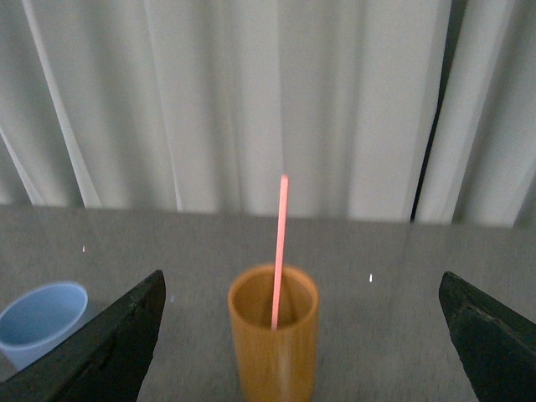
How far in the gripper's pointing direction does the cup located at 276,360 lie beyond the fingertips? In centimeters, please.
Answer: Approx. 9.8 cm.
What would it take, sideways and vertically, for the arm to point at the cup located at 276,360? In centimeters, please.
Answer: Needs 0.1 cm left and 17.9 cm down to point at the cup located at 276,360.
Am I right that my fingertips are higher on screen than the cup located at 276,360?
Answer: Yes.
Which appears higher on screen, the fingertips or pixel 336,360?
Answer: In the photo, the fingertips appear higher than pixel 336,360.
